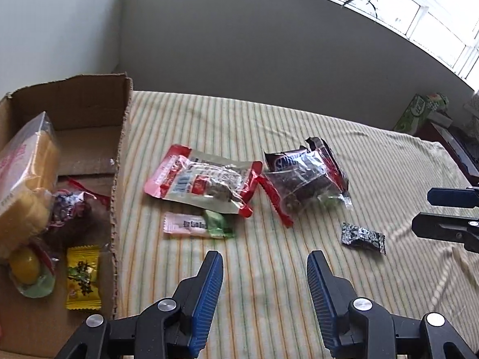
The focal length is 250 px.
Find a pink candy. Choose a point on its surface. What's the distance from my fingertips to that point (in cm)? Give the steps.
Where the fingertips would meet: at (266, 257), depth ≈ 13.1 cm
Pink candy: at (186, 225), depth ≈ 19.3 cm
Forward = object depth - fingertip depth = 19.3 - 13.1 = 6.2 cm
Right of the fingertips ≈ -6.4 cm
Down from the fingertips ≈ -0.7 cm
Distance = sqrt(forward^2 + right^2 + down^2) = sqrt(6.2^2 + (-6.4)^2 + (-0.7)^2) = 8.9 cm
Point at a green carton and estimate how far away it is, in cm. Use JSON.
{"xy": [422, 111], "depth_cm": 84.1}
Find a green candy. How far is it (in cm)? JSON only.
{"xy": [219, 224], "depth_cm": 20.3}
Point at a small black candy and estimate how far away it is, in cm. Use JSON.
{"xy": [363, 238], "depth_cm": 23.3}
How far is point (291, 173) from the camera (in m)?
0.233
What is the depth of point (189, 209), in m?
0.206
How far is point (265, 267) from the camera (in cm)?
19.1
